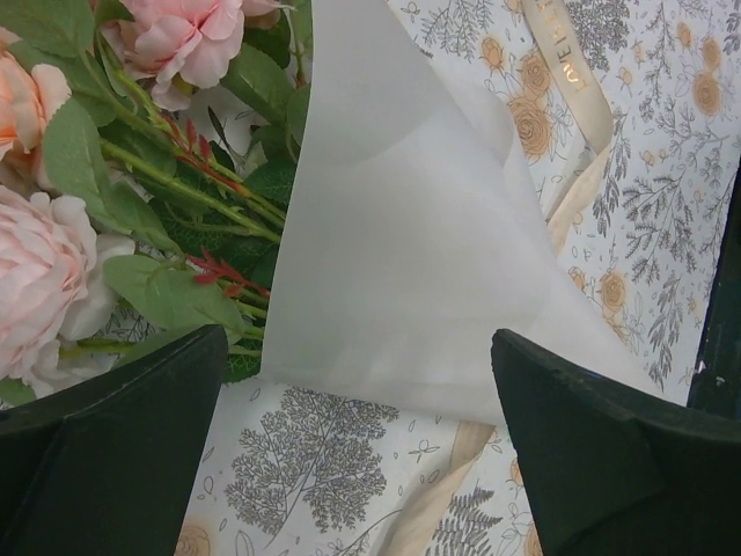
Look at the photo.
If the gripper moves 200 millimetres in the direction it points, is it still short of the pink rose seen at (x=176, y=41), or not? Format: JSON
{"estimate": false}

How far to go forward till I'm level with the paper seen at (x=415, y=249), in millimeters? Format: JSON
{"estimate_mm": 39}

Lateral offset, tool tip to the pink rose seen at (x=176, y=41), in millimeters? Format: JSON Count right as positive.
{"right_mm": -71}

